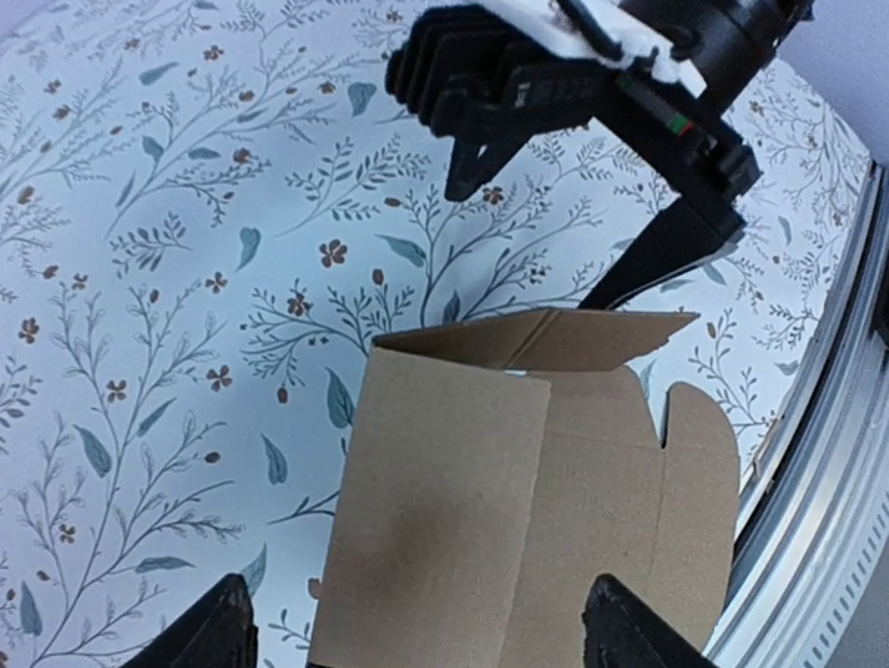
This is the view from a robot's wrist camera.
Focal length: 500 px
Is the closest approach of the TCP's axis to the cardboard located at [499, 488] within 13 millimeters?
no
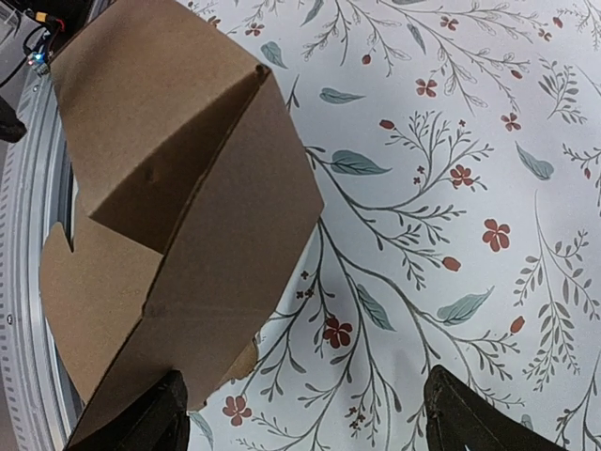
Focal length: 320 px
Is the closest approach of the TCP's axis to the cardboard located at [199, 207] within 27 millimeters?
no
